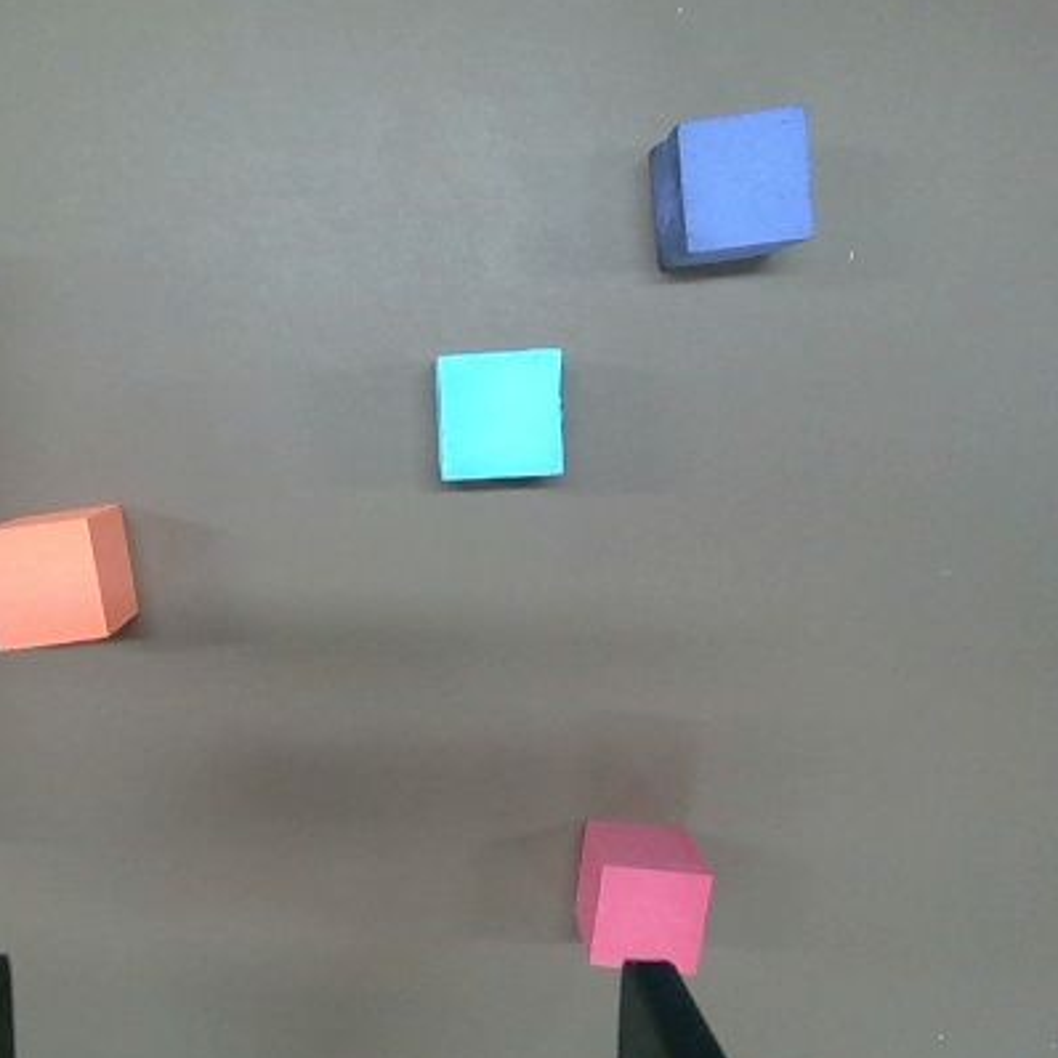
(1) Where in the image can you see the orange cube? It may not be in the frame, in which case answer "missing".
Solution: (x=51, y=575)
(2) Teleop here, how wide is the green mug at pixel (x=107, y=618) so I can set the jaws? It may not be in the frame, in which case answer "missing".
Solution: missing
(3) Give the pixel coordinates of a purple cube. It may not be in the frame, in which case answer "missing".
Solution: (x=737, y=187)
